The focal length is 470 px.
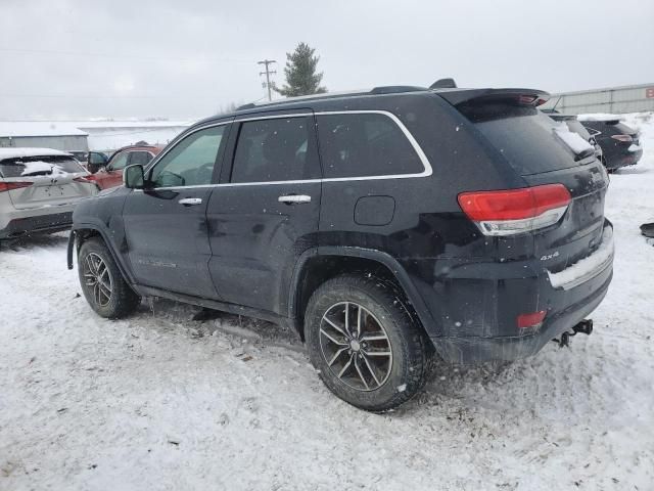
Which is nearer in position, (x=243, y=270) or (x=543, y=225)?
(x=543, y=225)

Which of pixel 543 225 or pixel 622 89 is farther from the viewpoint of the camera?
pixel 622 89

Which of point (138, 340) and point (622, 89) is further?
point (622, 89)

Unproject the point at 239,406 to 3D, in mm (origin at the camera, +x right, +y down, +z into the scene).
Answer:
(-563, 1037, 3031)

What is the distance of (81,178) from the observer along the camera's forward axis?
809cm

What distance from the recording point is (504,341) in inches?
94.6

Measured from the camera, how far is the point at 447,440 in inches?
103

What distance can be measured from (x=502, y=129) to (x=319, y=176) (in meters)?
1.09

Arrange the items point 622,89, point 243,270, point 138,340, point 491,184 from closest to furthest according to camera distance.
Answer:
point 491,184
point 243,270
point 138,340
point 622,89

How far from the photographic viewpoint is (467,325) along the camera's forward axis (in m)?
2.45

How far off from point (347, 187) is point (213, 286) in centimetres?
150

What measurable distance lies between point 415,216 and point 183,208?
2.02 meters

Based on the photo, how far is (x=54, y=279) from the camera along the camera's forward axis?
618 centimetres

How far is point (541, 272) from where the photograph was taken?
2314 mm

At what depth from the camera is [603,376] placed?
3.09m

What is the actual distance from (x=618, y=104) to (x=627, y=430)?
34.6m

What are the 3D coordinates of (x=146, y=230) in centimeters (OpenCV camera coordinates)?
(-155, -13, 405)

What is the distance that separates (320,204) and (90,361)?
240cm

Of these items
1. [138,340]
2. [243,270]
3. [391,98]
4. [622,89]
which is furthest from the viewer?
[622,89]

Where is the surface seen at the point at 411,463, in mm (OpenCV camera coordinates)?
(441, 1141, 2461)

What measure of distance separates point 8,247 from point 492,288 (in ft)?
28.0

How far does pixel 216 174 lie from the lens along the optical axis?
356cm

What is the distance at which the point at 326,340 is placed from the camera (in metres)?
3.02
